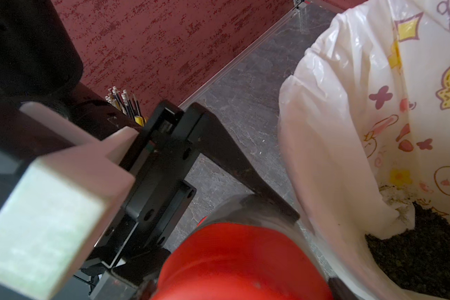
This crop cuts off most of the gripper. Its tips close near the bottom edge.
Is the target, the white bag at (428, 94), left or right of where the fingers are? right
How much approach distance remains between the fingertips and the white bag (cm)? about 16.9 centimetres
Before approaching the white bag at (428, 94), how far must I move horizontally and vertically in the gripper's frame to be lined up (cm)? right 18.3 centimetres / up 4.1 centimetres
